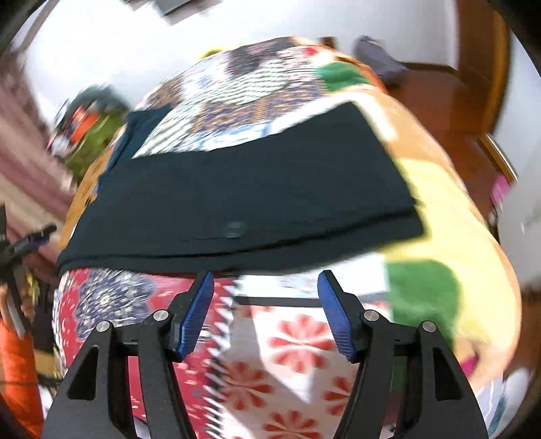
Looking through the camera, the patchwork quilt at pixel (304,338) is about 113mm away.
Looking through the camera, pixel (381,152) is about 174mm away.
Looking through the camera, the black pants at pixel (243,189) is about 195mm away.
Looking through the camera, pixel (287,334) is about 118mm away.
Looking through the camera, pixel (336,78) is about 310mm away.
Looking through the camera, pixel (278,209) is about 171mm away.
